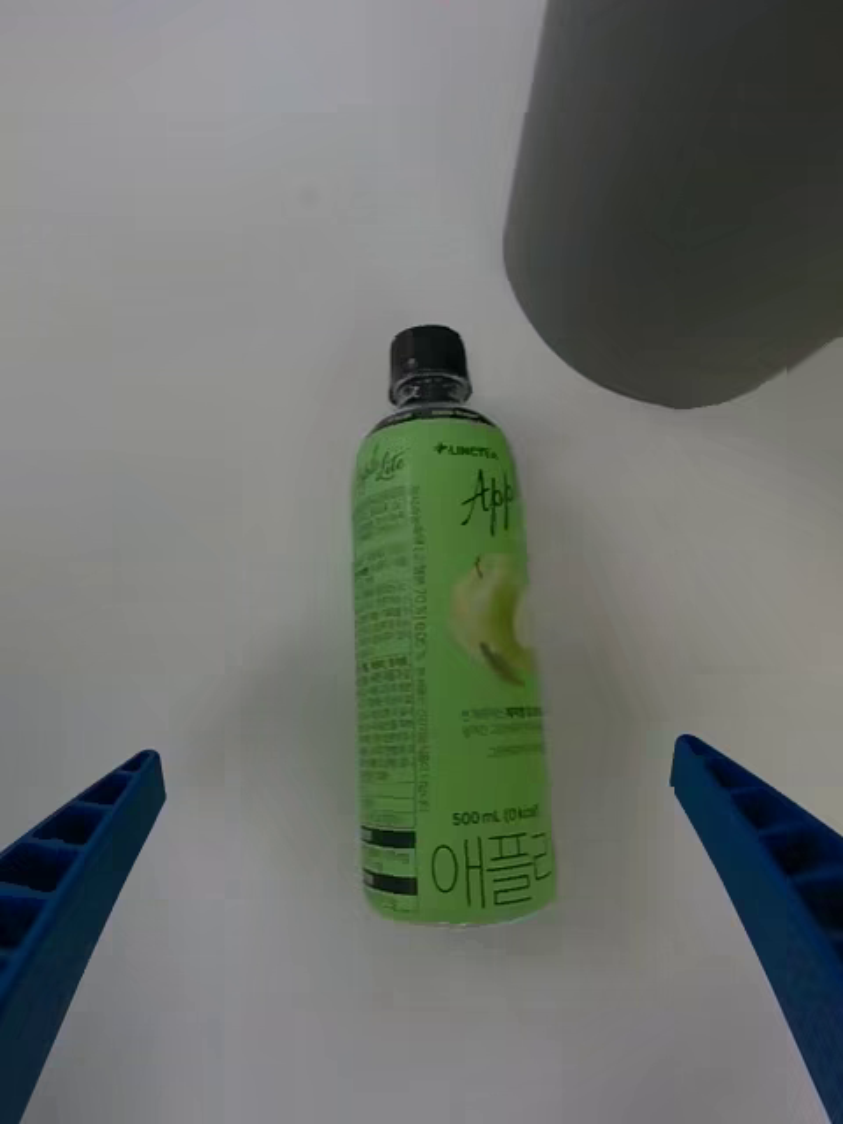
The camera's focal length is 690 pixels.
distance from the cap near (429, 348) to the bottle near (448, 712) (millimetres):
136
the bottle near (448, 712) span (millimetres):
204
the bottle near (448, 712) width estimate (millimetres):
56
